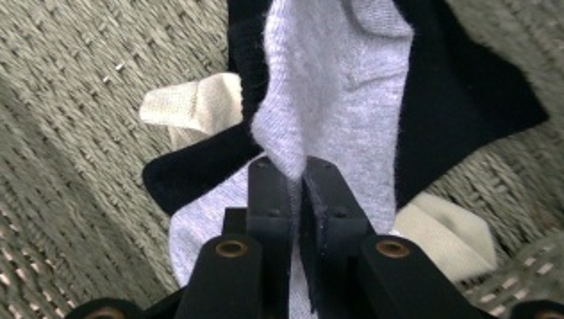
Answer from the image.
What's the distance to pixel (56, 6) from the camera position (inches)? Tell me briefly. 7 in, roughly.
What's the distance to pixel (547, 262) from the camera position (inches)? Tell me briefly. 6 in, roughly.
What's the distance to pixel (557, 8) from the camera position (inches)? Tell me briefly. 6 in, roughly.
What's the distance to pixel (166, 73) from the camera position (inches)? Tell me briefly. 7 in, roughly.
What's the distance to pixel (84, 261) from the camera position (inches)? Tell me briefly. 8 in, roughly.
What's the distance to pixel (538, 18) from the camera position (inches)? Tell me briefly. 7 in, roughly.
